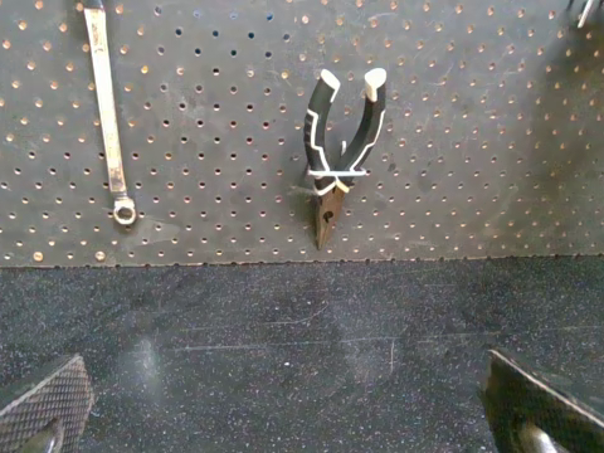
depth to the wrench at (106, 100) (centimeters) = 28.9
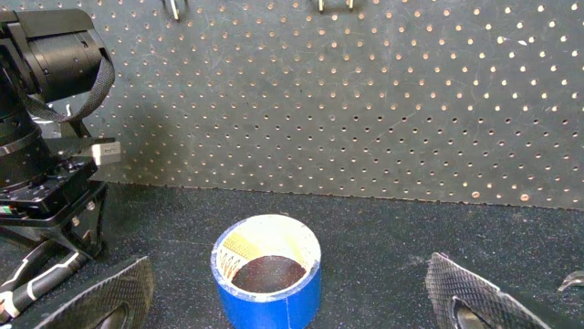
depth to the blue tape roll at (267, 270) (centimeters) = 28.9
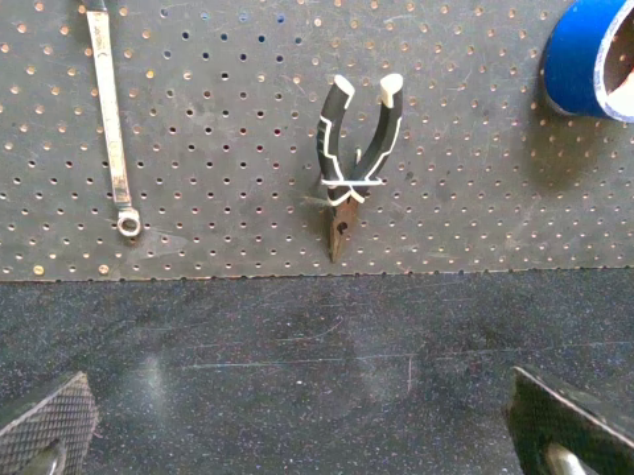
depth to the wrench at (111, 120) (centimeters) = 29.4
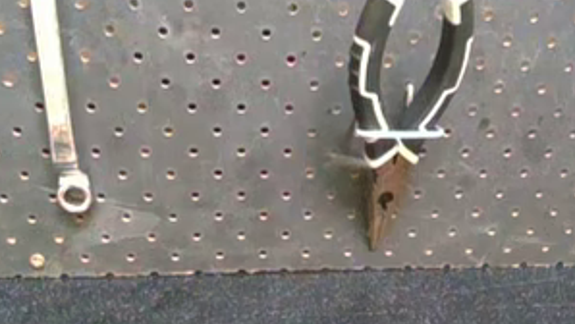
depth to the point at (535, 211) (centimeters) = 38.2
